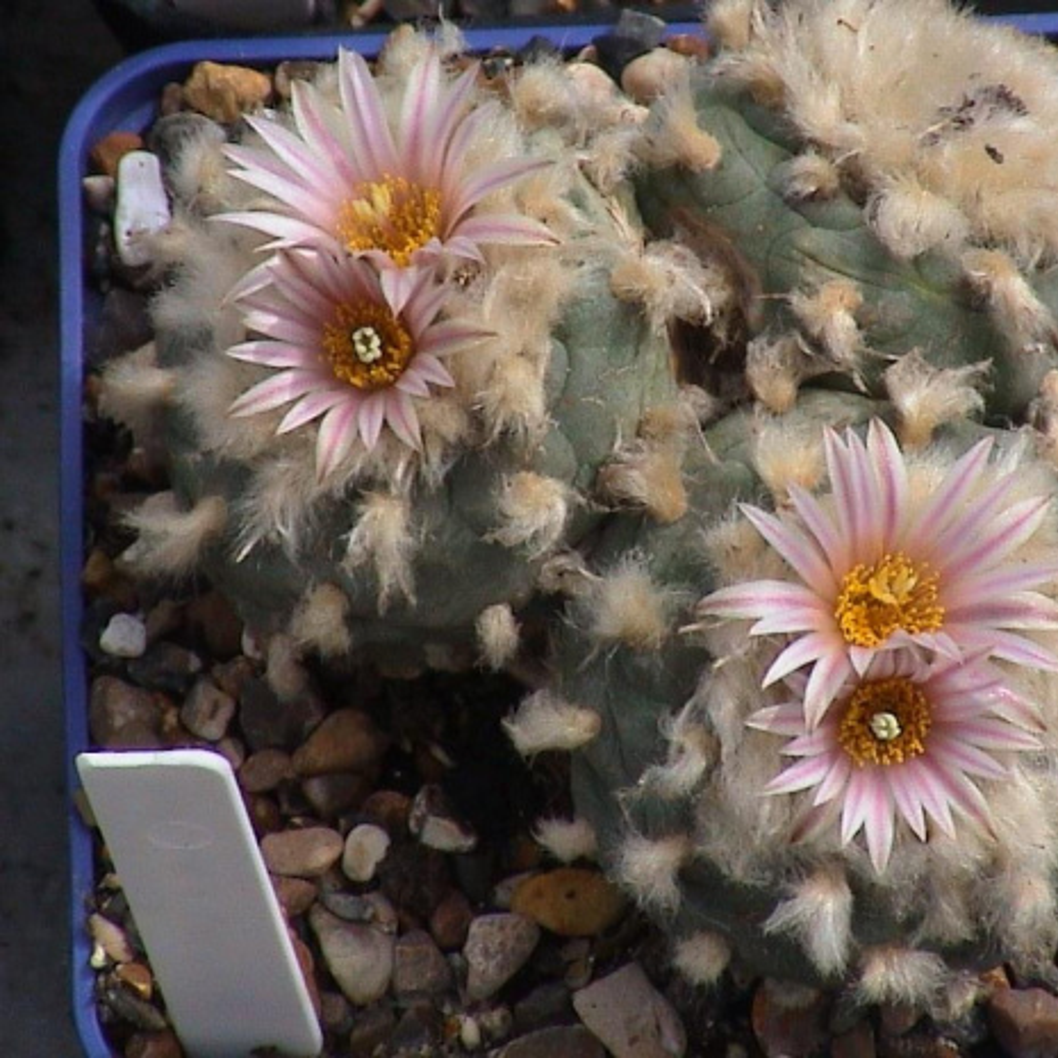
> What would you say the width of the small pebble at (569, 902) is? Use a full sentence.
A grasp on the small pebble at (569, 902) requires a jaw opening of about 0.7 cm.
> What is the longest dimension of the small pebble at (569, 902)? Use a full sentence.
The true length of the small pebble at (569, 902), not its pixel size, is 1.2 cm.
> I need the length of the white pebble at (139, 205). Use a full sentence.
In real life, the white pebble at (139, 205) is about 1.3 cm long.
